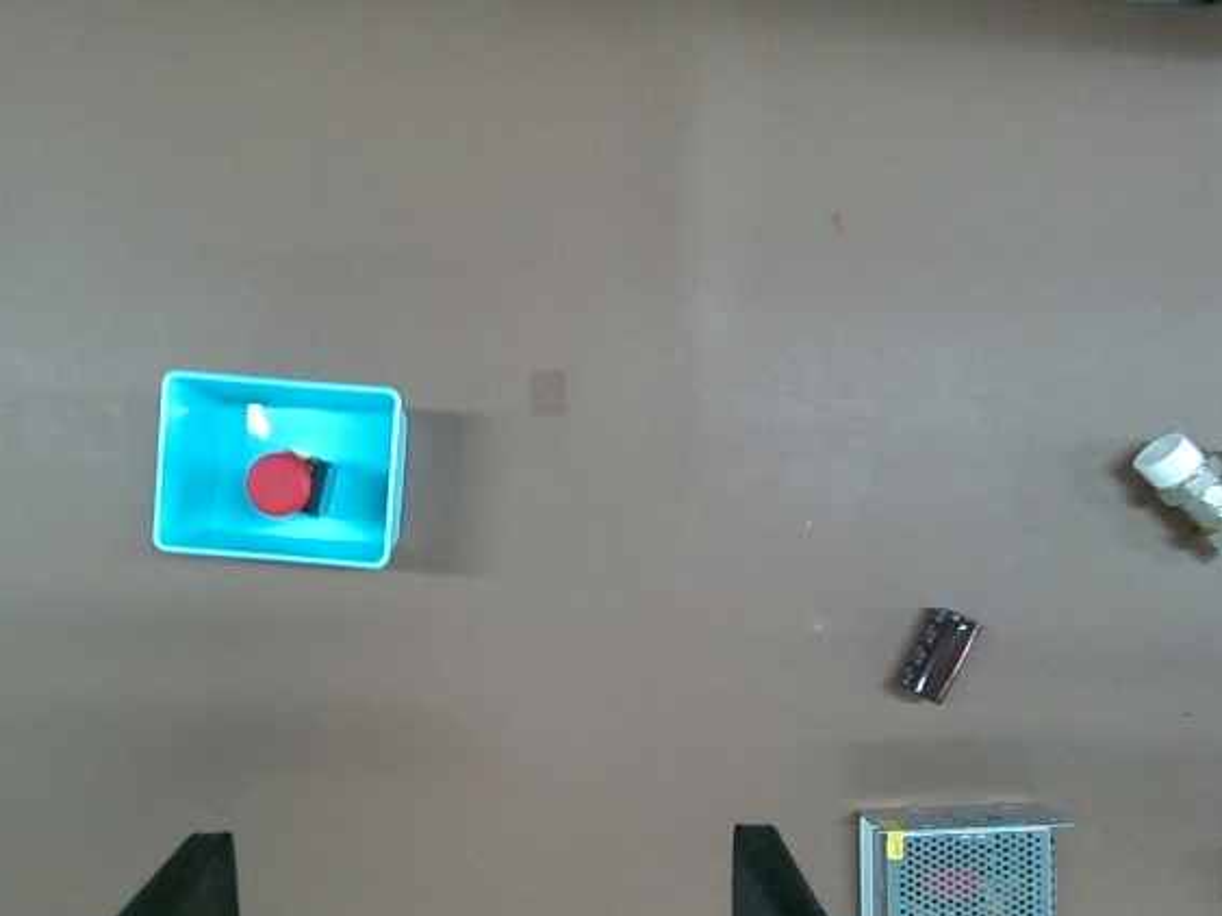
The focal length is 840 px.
1. Determine the physical width of the red cap. (in cm)
3.8 cm.
